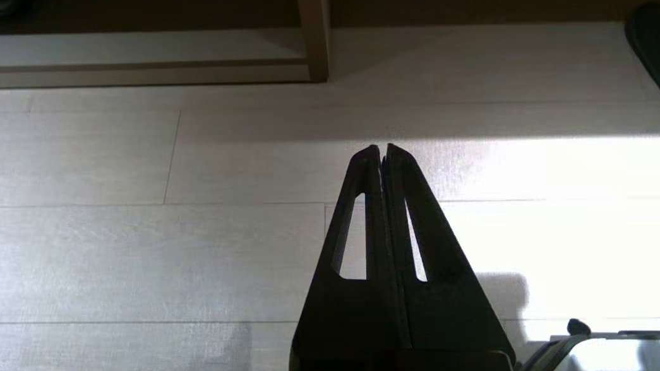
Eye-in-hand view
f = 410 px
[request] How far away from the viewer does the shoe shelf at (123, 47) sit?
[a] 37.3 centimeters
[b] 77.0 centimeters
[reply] b
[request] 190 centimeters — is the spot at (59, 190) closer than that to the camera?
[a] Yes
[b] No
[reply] a
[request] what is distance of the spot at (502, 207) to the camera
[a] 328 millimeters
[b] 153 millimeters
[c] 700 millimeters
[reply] c
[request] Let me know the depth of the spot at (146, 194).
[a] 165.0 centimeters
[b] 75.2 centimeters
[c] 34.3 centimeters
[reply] b
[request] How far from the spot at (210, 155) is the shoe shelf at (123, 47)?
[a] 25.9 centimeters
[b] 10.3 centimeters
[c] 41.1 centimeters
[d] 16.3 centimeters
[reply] a
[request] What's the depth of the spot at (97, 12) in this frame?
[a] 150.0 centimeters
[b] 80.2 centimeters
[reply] b
